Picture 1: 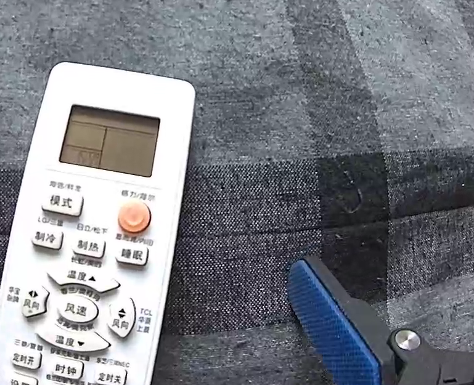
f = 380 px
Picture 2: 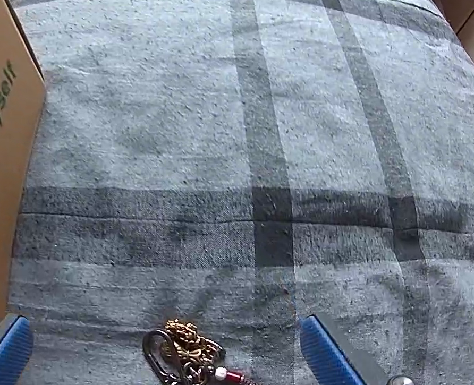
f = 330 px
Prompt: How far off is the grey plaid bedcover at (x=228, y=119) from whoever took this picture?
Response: roughly 249 millimeters

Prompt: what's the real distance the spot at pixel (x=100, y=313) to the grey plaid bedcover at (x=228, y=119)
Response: roughly 168 millimeters

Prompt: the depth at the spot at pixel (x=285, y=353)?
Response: roughly 188 millimeters

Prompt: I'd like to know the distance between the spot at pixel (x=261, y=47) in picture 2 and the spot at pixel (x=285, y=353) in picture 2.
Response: roughly 257 millimeters

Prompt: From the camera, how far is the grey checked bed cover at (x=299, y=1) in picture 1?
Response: roughly 137 millimeters

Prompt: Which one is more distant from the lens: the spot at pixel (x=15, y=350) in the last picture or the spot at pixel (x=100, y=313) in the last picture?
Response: the spot at pixel (x=100, y=313) in the last picture

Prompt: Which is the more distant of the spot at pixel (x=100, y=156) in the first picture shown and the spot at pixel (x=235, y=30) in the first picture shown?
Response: the spot at pixel (x=235, y=30) in the first picture shown

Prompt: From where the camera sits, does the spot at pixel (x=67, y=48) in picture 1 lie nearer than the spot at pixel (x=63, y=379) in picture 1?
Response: no

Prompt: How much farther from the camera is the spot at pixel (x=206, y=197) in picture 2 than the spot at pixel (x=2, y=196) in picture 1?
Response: 121 millimeters

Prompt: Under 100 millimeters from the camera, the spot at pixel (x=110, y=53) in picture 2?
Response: no

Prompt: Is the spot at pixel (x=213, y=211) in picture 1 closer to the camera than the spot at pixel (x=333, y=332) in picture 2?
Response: no

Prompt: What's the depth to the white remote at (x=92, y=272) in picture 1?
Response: roughly 96 millimeters

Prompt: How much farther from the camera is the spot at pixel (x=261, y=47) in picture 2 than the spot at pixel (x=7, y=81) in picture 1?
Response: 185 millimeters

